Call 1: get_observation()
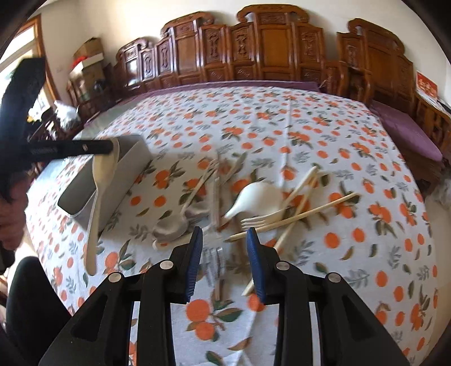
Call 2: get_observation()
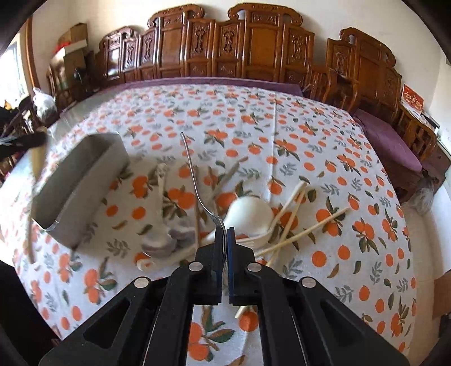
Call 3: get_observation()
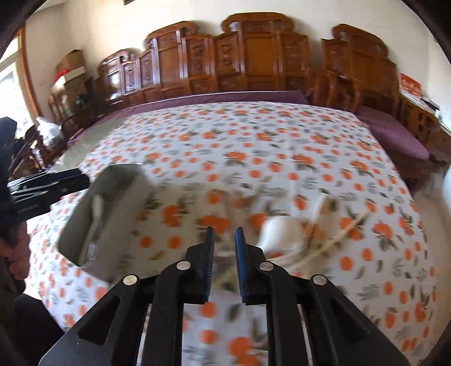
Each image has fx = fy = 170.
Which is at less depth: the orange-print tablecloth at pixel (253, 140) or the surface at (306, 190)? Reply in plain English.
Of the surface at (306, 190) and the orange-print tablecloth at pixel (253, 140), the one nearer the lens is the surface at (306, 190).

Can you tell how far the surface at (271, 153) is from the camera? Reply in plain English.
The camera is separated from the surface at (271, 153) by 347 millimetres.

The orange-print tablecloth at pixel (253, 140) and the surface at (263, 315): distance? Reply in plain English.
Going straight from the orange-print tablecloth at pixel (253, 140) to the surface at (263, 315) covers 347 millimetres.

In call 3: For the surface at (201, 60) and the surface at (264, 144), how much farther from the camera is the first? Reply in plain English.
The surface at (201, 60) is farther from the camera than the surface at (264, 144) by 659 millimetres.

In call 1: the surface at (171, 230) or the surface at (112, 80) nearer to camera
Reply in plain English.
Between the surface at (112, 80) and the surface at (171, 230), the nearer to the camera turns out to be the surface at (171, 230).

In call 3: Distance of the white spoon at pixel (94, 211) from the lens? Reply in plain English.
The range from the camera to the white spoon at pixel (94, 211) is 258 millimetres.

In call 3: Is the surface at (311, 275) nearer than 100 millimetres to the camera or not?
no

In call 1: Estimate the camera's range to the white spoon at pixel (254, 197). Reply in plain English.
The white spoon at pixel (254, 197) has a depth from the camera of 201 millimetres.

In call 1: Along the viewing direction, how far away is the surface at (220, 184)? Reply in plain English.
The surface at (220, 184) is at a depth of 254 millimetres.

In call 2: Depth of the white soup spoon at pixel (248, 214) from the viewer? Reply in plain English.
From the lens, the white soup spoon at pixel (248, 214) is about 192 millimetres away.

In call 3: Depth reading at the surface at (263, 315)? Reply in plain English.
The surface at (263, 315) has a depth from the camera of 152 millimetres.

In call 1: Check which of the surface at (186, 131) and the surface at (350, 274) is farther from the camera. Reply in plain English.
Seen from the camera, of the surface at (186, 131) and the surface at (350, 274) the further one is the surface at (186, 131).

